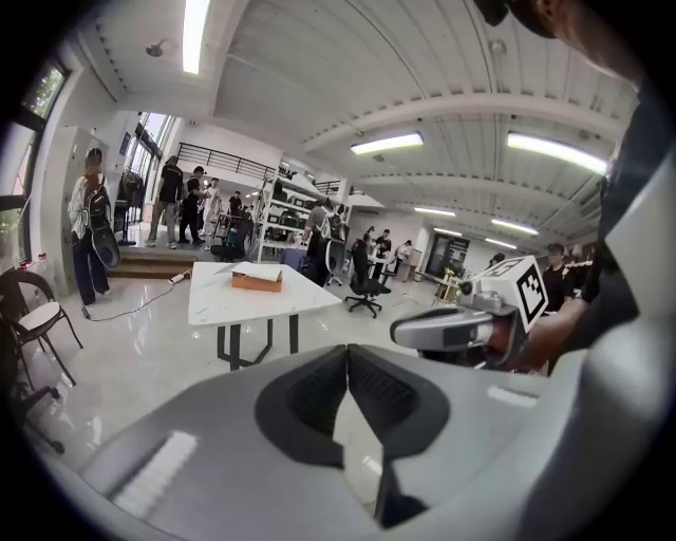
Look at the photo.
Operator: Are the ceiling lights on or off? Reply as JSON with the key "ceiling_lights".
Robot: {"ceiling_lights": "on"}
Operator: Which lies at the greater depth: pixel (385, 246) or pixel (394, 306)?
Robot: pixel (385, 246)
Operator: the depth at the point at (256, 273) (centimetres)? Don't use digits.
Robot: seventy centimetres
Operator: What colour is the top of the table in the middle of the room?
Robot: The table top is white.
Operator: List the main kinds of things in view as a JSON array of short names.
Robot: ["table", "box", "chairs", "people", "shelves", "ceiling lights", "windows", "railing", "cable", "gripper", "cube with black-and-white marker"]
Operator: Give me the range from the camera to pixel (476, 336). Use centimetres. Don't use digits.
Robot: twelve centimetres
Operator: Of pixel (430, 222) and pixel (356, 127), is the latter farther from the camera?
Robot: no
